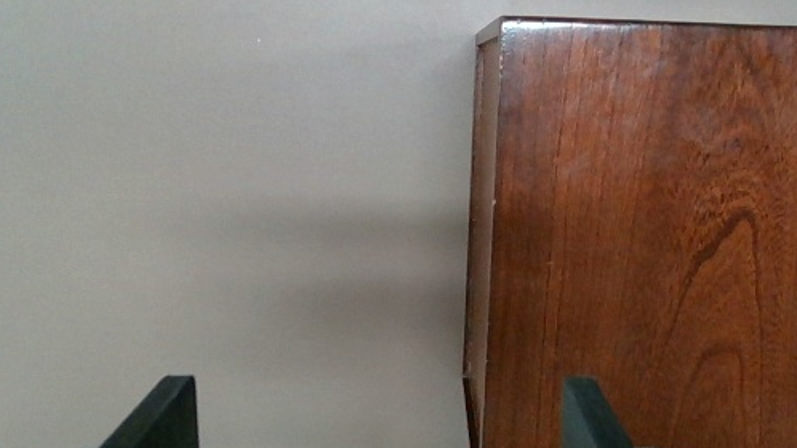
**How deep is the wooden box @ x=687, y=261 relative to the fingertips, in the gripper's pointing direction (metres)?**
0.222 m.

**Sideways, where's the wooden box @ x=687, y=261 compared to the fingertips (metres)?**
0.178 m right.

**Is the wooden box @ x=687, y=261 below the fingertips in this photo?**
No.

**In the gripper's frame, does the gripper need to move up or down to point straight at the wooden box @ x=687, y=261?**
Down.

